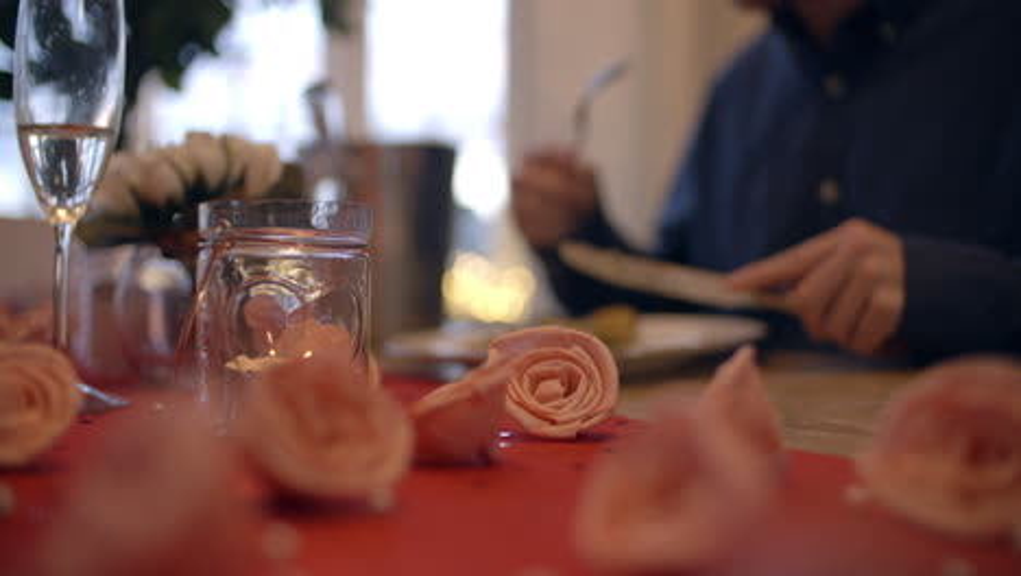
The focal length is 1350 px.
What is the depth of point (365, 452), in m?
0.51
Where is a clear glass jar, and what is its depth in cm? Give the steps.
Location: (278, 291)
Endpoints: (199, 398), (345, 204)
Apparent size = sqrt((345 - 199)^2 + (398 - 204)^2) = 243 px
True size ≈ 11.1 cm
Distance = focal length * true size / apparent size = 1350 * 11.1 / 243 = 61.7 cm
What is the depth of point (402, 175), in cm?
99.7
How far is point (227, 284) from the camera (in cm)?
61.8
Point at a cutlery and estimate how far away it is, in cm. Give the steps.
Location: (664, 278)
Endpoints: (559, 252), (788, 308)
Apparent size = sqrt((788 - 559)^2 + (308 - 252)^2) = 236 px
True size ≈ 16.1 cm
Distance = focal length * true size / apparent size = 1350 * 16.1 / 236 = 92.1 cm
